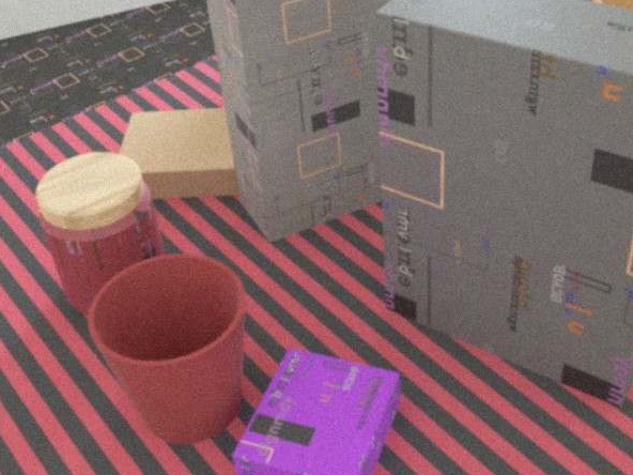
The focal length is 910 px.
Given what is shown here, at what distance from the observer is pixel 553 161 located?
469 mm

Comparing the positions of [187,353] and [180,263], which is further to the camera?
[187,353]

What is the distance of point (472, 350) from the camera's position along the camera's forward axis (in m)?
0.589

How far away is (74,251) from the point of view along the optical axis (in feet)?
1.943

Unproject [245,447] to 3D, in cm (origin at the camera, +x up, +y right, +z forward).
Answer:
(-11.8, -4.0, 51.1)

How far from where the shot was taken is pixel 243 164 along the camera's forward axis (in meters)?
0.678

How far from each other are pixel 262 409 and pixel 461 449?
11.8cm

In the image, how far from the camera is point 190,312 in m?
0.571

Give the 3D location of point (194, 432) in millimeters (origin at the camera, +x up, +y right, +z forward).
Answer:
(-116, -73, 540)

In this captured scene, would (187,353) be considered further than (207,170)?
No

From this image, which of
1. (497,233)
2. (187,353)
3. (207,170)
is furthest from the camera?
(207,170)

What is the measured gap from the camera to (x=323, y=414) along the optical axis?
0.525 meters

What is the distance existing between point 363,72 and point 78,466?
0.319 metres

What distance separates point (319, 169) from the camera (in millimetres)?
666

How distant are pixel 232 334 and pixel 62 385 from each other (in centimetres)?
15.6

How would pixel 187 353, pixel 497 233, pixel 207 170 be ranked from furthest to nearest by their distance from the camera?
pixel 207 170 > pixel 187 353 > pixel 497 233

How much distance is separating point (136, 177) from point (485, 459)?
28.3 cm

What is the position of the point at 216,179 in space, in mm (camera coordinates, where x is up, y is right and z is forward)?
(46, -79, 724)

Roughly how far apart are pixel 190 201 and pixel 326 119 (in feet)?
0.495

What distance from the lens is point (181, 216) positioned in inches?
28.32

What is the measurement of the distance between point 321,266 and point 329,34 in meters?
0.166

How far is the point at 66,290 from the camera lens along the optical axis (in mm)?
630
